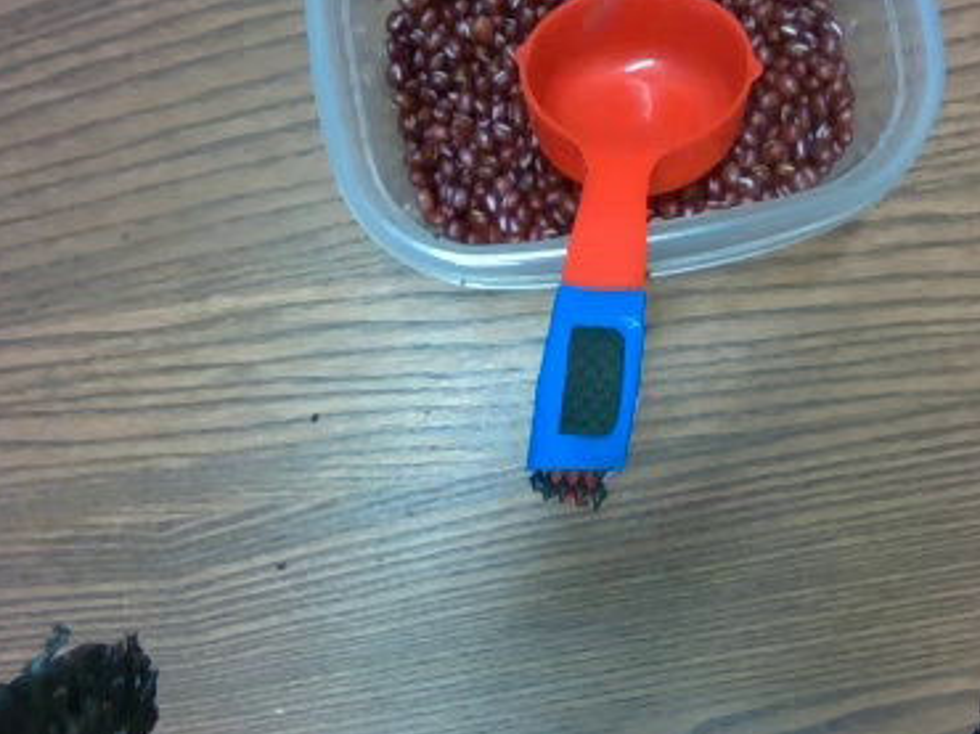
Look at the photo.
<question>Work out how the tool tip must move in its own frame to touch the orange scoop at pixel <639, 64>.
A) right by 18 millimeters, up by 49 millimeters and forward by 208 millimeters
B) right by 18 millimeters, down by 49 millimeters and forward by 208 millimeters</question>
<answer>A</answer>
